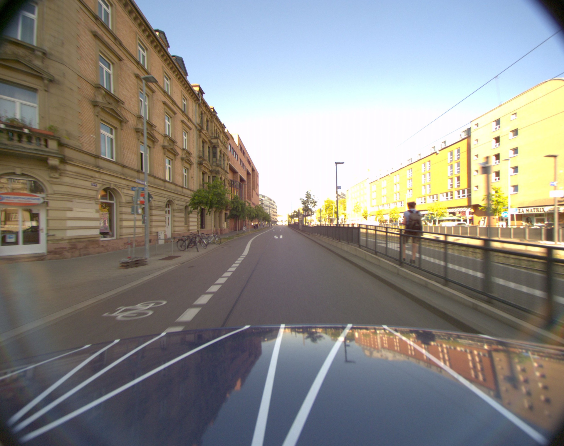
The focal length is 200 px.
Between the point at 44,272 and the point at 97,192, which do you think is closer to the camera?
the point at 44,272

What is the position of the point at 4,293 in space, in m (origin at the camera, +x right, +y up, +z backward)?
(-7.35, -1.80, -5.23)

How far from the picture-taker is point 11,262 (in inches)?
319

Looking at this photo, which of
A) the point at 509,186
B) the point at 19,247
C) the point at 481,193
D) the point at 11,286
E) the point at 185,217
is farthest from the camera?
the point at 481,193

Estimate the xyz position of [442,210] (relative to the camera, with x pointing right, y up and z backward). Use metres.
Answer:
(29.15, 2.71, -36.26)

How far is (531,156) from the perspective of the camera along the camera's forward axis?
27032mm

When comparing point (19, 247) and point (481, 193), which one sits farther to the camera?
point (481, 193)

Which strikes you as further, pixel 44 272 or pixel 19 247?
pixel 19 247

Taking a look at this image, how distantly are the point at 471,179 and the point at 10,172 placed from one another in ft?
175

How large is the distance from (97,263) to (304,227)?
23485 millimetres

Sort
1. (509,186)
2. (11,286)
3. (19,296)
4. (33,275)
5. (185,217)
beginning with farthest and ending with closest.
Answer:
(509,186)
(185,217)
(33,275)
(11,286)
(19,296)

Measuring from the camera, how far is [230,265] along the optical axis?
8.44 m

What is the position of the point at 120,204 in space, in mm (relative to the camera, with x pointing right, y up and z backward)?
(-10020, 1301, -12239)

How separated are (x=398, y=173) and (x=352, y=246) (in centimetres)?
6206

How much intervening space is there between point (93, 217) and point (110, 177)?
8.29 feet

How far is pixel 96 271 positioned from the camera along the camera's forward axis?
7.49 meters

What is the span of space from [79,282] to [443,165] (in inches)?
2240

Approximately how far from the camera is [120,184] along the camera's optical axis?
1210cm

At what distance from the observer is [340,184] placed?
11.7m

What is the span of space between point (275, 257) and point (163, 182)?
41.7 ft

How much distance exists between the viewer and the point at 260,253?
11.5 metres

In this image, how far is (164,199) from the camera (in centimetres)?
1651

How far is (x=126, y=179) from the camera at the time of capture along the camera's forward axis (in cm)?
1241
